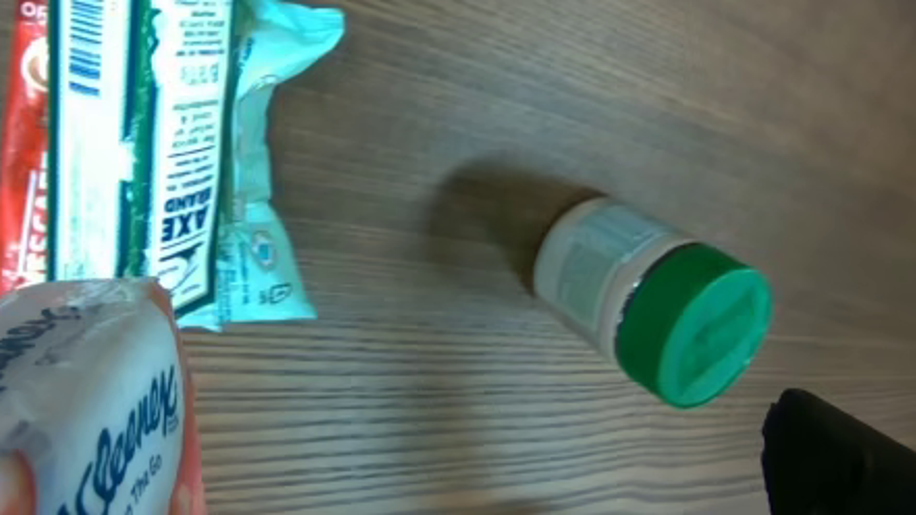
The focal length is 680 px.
**Question:** End effector frame, image vertical: up or down toward the green packet at 142,7?
**Answer:** Nudge it up.

**Question:** side-to-side offset of the green packet at 142,7 from fingertips
**Answer:** 5.9 centimeters left, approximately.

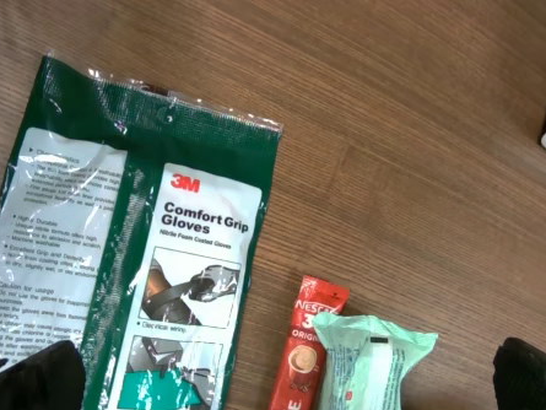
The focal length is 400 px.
**Question:** side-to-side offset of the green packet at 134,198 from fingertips
**Answer:** 8.4 centimeters left, approximately.

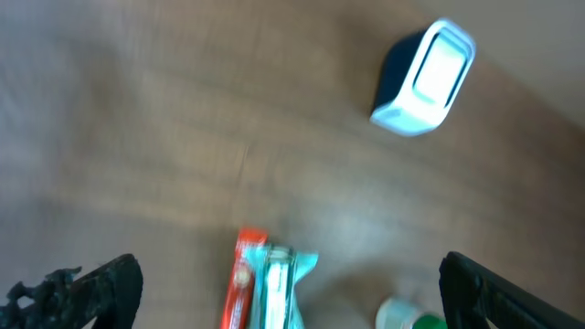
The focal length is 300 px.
**Question:** side-to-side offset of the green packet from fingertips
**Answer:** 1.0 centimeters left, approximately.

